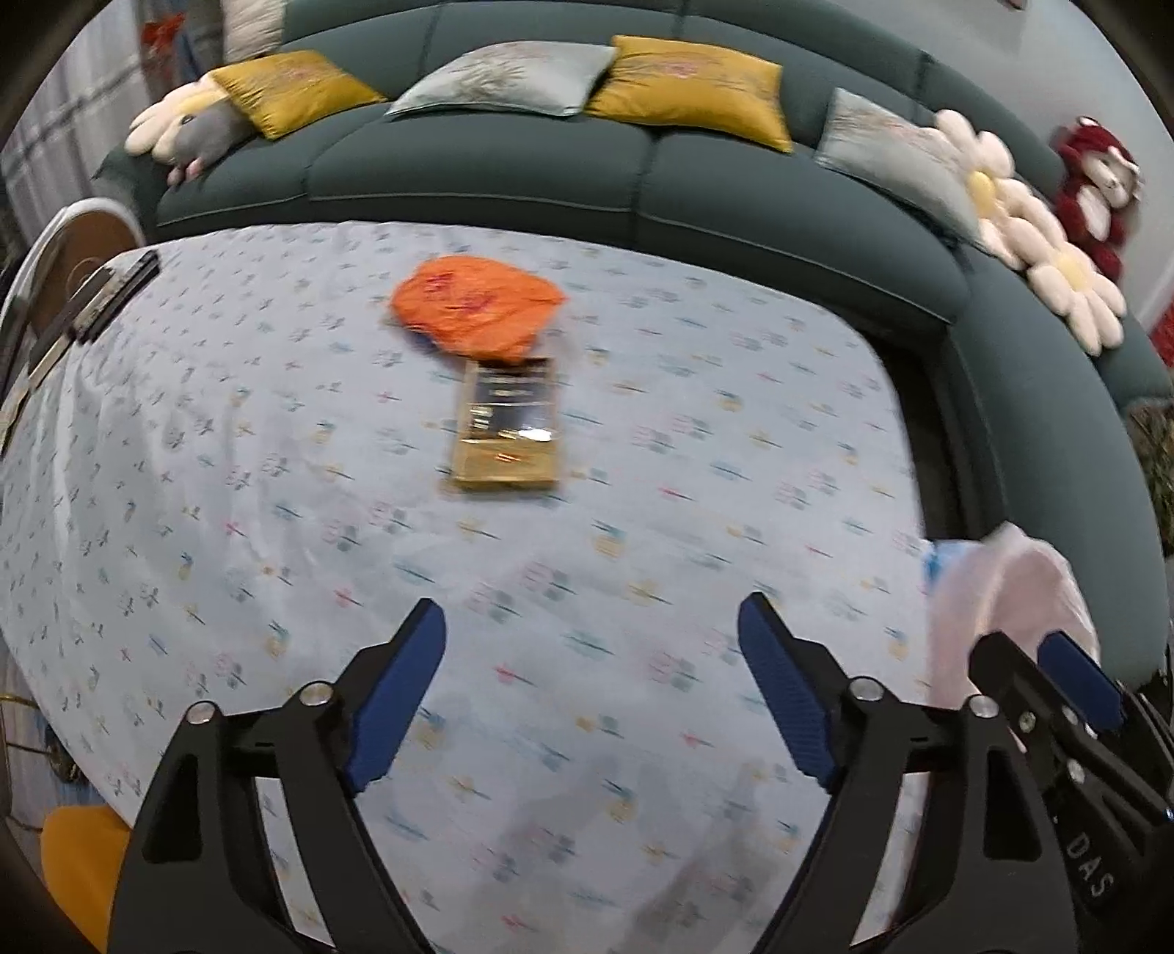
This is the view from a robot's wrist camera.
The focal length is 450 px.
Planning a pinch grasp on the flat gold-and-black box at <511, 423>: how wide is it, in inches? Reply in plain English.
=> To grasp the flat gold-and-black box at <511, 423>, the gripper must open about 2.4 in.
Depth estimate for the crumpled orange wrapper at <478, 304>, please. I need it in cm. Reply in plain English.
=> The crumpled orange wrapper at <478, 304> is at a depth of 30.0 cm.
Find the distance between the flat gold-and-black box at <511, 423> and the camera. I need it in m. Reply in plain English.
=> The flat gold-and-black box at <511, 423> appears at a camera distance of 0.265 m.
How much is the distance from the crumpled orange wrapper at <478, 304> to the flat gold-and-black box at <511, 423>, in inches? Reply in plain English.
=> Taking depth into account, the crumpled orange wrapper at <478, 304> and the flat gold-and-black box at <511, 423> are 4.1 in apart.
